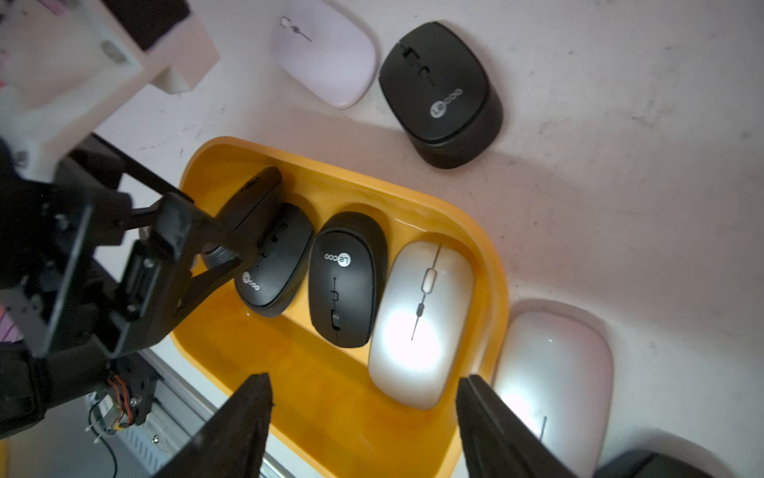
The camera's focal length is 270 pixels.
The lateral correction needed for the silver mouse at pixel (417,331) is to the right.
The approach-axis offset between the TCP and the silver mouse at pixel (417,331) is 7 centimeters.
